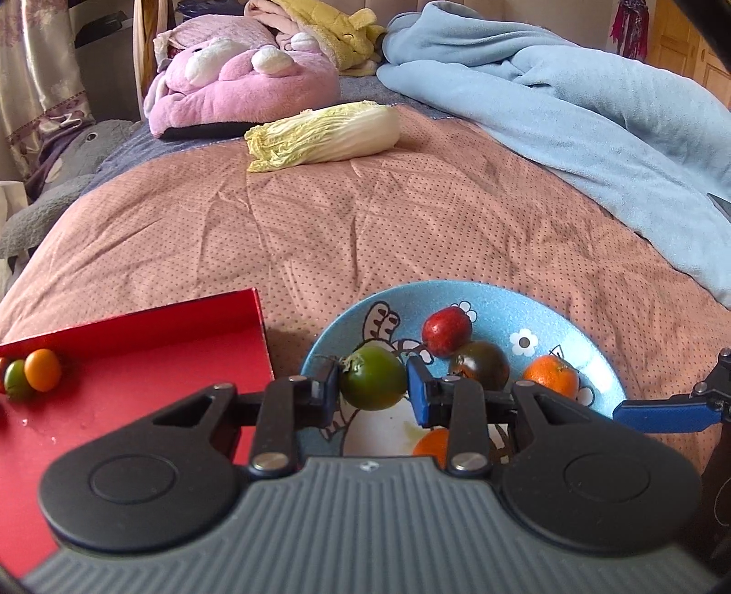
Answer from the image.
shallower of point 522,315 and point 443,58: Point 522,315.
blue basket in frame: No.
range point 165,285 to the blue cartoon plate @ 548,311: 0.308 meters.
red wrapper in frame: No.
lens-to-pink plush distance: 0.446 meters.
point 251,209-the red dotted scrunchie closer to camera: Can't see any red dotted scrunchie.
